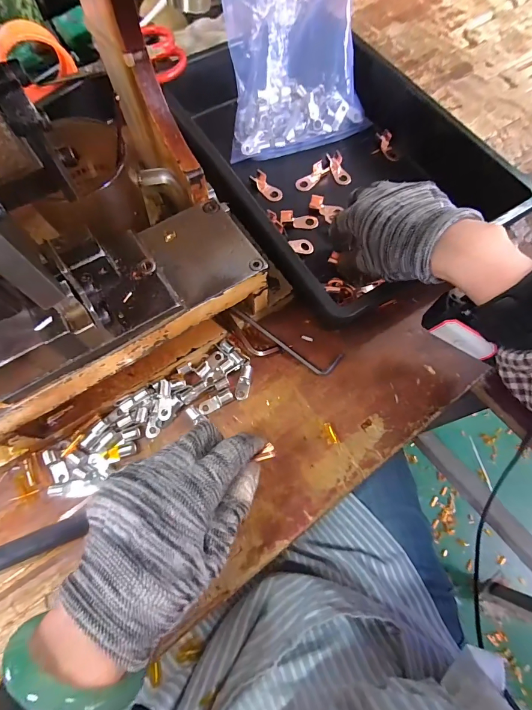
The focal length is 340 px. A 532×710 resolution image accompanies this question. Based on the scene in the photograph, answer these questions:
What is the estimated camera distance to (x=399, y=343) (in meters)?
0.33

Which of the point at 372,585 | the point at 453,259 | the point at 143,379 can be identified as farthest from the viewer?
the point at 372,585

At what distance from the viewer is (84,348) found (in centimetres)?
22.4

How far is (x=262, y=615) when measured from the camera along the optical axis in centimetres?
35.6

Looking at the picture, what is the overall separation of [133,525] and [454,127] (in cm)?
45.8

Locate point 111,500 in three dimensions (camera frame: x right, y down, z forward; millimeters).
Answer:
(-85, 81, 189)

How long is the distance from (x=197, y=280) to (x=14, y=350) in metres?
0.13

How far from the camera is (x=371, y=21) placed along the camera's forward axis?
0.52 m

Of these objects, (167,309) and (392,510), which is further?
(392,510)

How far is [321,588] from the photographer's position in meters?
0.35

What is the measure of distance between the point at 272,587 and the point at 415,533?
0.657 feet

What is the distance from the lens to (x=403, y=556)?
411 millimetres

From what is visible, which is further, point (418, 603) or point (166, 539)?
point (418, 603)

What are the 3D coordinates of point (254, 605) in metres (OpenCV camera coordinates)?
(-0.012, 0.266, 0.363)

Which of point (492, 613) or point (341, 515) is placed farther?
point (492, 613)

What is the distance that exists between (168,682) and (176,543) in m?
0.29

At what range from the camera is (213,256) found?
0.27 m

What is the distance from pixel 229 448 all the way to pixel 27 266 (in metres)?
0.14

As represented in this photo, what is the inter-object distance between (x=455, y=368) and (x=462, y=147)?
236 mm

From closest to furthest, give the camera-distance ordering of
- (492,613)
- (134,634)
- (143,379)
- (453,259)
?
1. (134,634)
2. (453,259)
3. (143,379)
4. (492,613)

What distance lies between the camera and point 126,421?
299 millimetres

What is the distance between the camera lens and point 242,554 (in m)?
0.27

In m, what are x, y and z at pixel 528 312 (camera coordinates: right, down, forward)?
(0.165, -0.027, 0.215)
